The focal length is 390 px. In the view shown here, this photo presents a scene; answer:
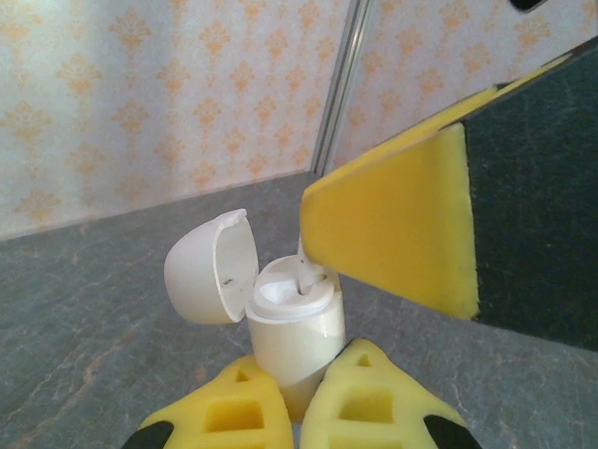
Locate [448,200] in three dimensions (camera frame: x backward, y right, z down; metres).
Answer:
(-0.067, 0.025, -0.004)

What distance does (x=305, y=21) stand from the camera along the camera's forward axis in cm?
76.4

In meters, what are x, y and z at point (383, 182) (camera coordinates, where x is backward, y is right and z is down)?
(-0.074, 0.016, -0.008)

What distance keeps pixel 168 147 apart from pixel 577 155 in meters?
0.686

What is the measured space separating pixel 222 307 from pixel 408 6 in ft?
2.831

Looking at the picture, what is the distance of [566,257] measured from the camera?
6.5 cm

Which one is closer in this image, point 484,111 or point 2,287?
point 484,111

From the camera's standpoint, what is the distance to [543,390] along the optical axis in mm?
517

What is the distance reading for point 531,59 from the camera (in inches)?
26.04

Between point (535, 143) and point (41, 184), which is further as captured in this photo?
point (41, 184)

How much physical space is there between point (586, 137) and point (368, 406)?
0.186 ft

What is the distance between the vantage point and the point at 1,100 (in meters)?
0.475

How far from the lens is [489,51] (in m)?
0.701

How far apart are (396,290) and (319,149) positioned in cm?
92.7

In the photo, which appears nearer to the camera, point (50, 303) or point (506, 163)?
point (506, 163)

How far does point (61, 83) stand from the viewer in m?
0.513

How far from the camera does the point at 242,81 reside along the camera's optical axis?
72.6 cm
